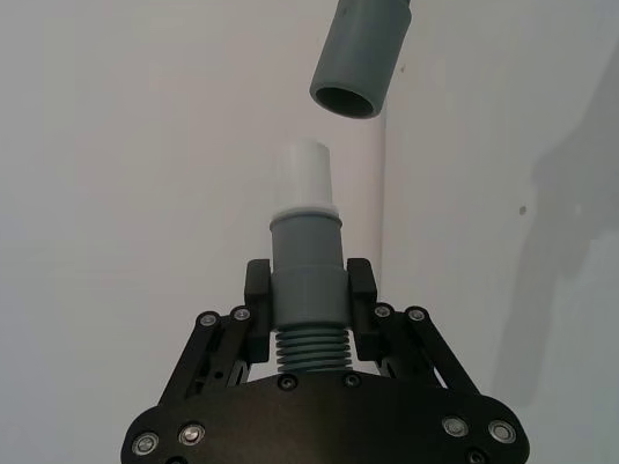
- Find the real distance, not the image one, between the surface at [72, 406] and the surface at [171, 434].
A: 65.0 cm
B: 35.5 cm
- B
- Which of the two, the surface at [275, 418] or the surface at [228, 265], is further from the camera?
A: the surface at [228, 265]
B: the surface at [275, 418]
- A
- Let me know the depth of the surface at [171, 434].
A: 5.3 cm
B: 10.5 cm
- B
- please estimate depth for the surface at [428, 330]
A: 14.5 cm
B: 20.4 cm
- A
